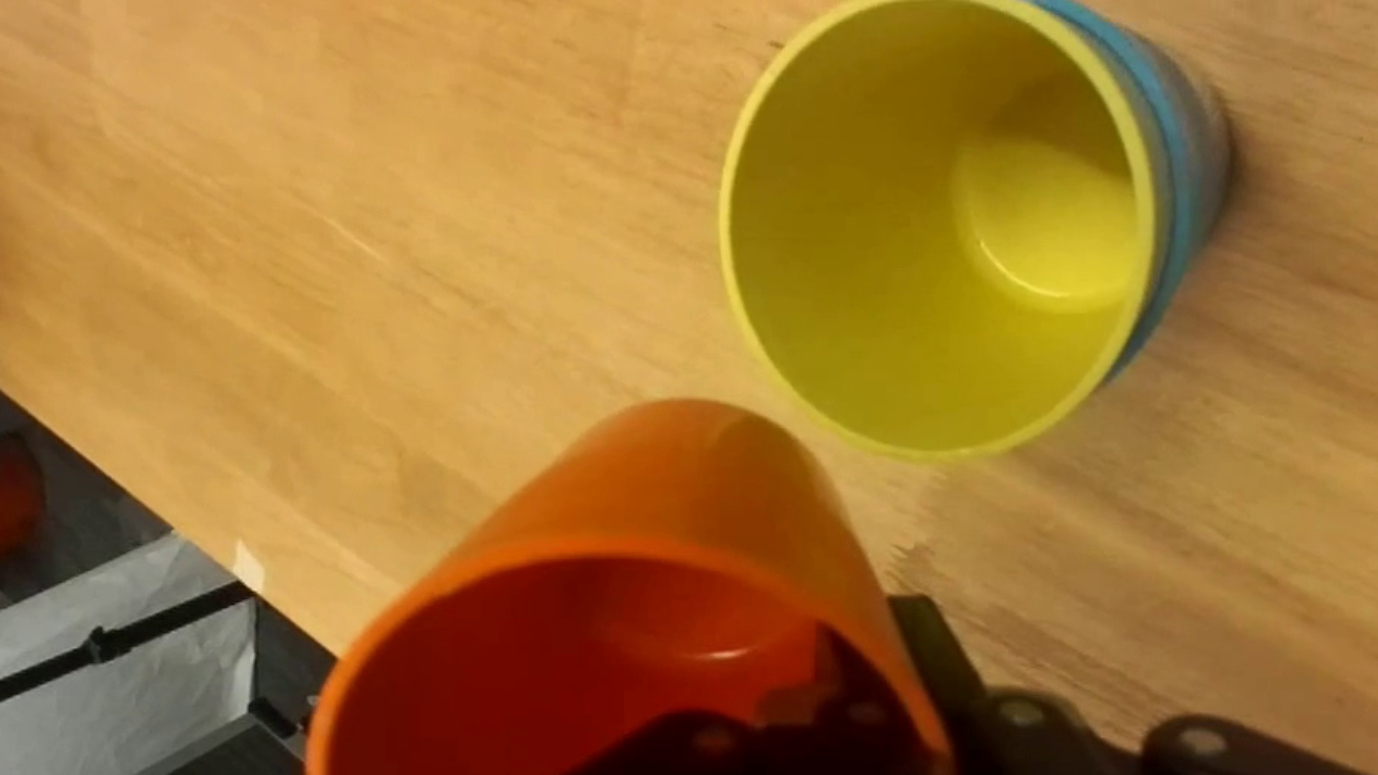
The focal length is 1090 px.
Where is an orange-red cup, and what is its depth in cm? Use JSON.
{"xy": [648, 592], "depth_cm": 21.5}
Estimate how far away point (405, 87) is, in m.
0.38
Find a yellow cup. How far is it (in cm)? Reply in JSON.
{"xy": [946, 164], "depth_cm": 26.2}
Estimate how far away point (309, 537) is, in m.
0.52
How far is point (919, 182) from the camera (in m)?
0.26
